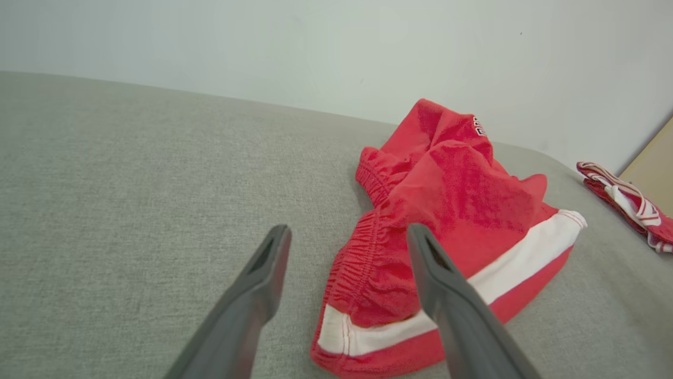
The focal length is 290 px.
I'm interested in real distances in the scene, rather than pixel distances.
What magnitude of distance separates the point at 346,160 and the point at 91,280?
21.1cm

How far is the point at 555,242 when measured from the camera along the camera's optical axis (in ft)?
0.784

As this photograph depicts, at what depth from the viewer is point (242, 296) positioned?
7.2 cm

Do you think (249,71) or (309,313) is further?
(249,71)

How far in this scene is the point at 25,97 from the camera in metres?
0.263

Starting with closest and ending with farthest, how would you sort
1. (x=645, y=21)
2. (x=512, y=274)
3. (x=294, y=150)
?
(x=512, y=274) < (x=294, y=150) < (x=645, y=21)

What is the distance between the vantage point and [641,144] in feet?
3.569

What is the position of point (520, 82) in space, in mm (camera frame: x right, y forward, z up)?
(494, 766, 290)

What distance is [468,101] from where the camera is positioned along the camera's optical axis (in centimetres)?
76.6

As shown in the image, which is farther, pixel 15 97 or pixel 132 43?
pixel 132 43

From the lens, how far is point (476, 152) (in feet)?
0.780

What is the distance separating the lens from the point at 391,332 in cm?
14.6

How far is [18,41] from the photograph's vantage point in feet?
1.562

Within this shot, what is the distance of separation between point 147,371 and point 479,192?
238 mm

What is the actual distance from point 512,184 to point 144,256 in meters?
0.258

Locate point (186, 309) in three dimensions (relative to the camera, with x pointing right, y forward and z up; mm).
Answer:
(-76, 147, -60)

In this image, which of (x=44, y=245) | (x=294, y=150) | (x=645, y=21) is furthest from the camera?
(x=645, y=21)

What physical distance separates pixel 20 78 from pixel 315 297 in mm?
392

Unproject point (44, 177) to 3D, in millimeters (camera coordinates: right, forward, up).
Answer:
(-193, 186, 8)

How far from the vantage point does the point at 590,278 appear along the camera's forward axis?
25.7cm

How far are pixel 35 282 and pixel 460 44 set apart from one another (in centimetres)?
78.5

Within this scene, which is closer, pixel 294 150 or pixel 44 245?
pixel 44 245

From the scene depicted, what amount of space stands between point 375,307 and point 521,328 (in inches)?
4.86
